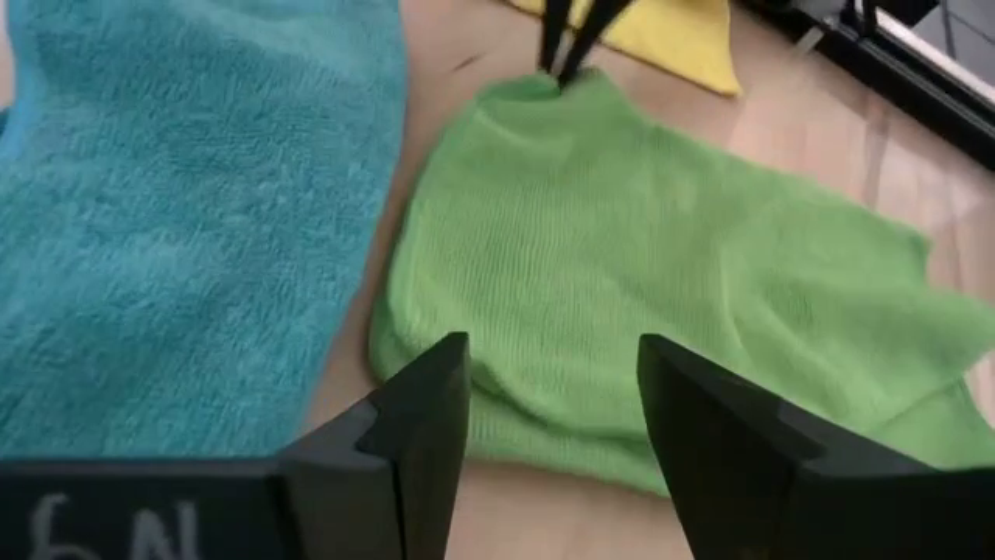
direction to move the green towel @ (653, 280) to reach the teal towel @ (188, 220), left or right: left
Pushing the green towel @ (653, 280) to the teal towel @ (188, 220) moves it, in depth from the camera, closer
